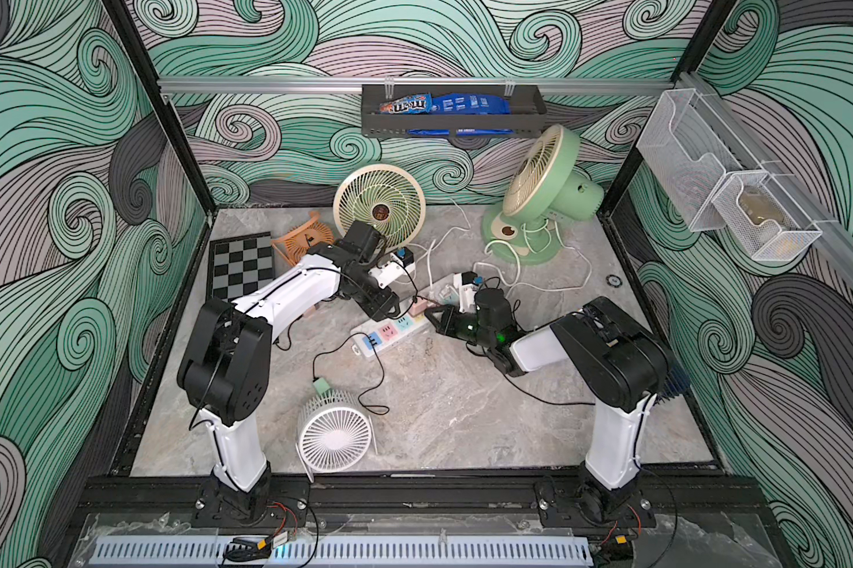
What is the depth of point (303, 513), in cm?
73.8
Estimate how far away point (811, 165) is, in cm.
67.2
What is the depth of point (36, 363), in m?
0.665
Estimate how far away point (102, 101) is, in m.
0.823
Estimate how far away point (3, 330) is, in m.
0.609
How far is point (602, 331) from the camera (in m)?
0.593
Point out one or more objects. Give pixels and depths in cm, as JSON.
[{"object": "round green cream fan", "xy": [391, 200], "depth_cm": 103.4}, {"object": "green pedestal desk fan", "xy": [548, 185], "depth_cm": 87.8}, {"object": "perforated white metal strip", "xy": [576, 549], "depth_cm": 71.0}, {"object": "blue candy packet", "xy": [443, 104], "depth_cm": 94.2}]
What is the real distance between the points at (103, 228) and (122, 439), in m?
0.437
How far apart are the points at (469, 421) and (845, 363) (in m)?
0.594
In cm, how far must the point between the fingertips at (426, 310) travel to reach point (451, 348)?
10.0
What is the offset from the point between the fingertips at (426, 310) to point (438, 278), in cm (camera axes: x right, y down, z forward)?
3.6, -6.8, 7.1
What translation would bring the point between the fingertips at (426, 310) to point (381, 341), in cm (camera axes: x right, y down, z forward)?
-10.2, 6.2, -4.1
